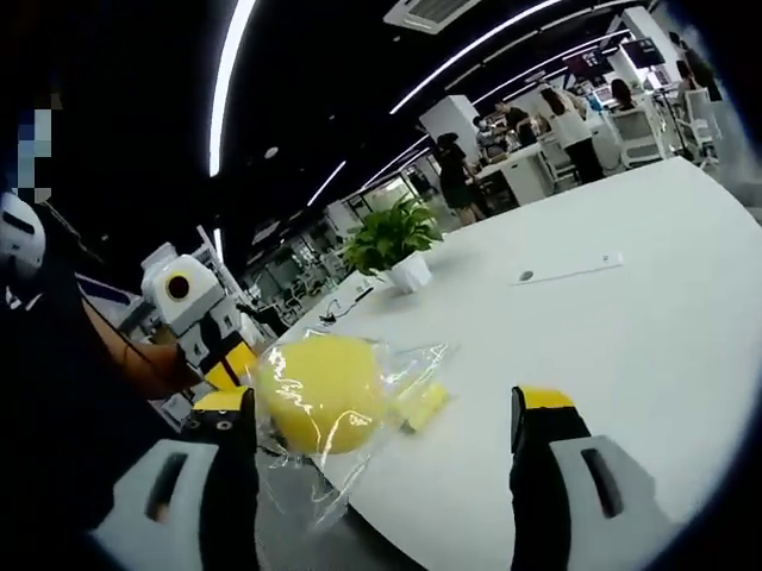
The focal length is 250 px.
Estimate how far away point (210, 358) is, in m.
0.165
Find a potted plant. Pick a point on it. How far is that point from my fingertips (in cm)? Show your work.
Where the fingertips would meet: pixel (404, 383), depth: about 12.8 cm
Potted plant: pixel (393, 238), depth: about 82.5 cm
Forward = object depth - fingertip depth = 82.5 - 12.8 = 69.7 cm
Right of the fingertips: about 2.3 cm
Down from the fingertips: about -19.8 cm
Total distance = sqrt(forward^2 + right^2 + down^2) = sqrt(69.7^2 + 2.3^2 + (-19.8)^2) = 72.5 cm
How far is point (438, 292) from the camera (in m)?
0.785
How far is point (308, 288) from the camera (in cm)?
554.4
